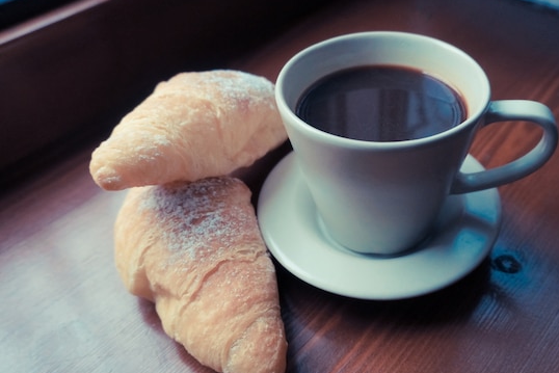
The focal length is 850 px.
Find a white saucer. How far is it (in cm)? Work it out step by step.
Location: (368, 271)
Edges: (262, 232), (488, 250)
Span in the image = √((488 − 262)² + (250 − 232)²) = 227 px
Real span ≈ 10.0 cm
Depth = focal length × real span / span in the image = 850 × 10.0 / 227 = 37.4 cm
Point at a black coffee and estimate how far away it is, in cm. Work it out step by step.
Location: (381, 103)
Edges: (298, 103), (464, 107)
Span in the image = √((464 − 298)² + (107 − 103)²) = 166 px
Real span ≈ 7.6 cm
Depth = focal length × real span / span in the image = 850 × 7.6 / 166 = 38.9 cm
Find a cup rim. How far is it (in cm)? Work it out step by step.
Location: (363, 142)
Edges: (275, 97), (489, 92)
Span in the image = √((489 − 275)² + (97 − 92)²) = 214 px
Real span ≈ 8.7 cm
Depth = focal length × real span / span in the image = 850 × 8.7 / 214 = 34.6 cm
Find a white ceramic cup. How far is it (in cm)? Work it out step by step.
Location: (406, 168)
Edges: (296, 154), (556, 127)
Span in the image = √((556 − 296)² + (154 − 127)²) = 261 px
Real span ≈ 11.1 cm
Depth = focal length × real span / span in the image = 850 × 11.1 / 261 = 36.1 cm
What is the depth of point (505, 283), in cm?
37.5
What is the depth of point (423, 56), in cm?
40.1
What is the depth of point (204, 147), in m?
0.395
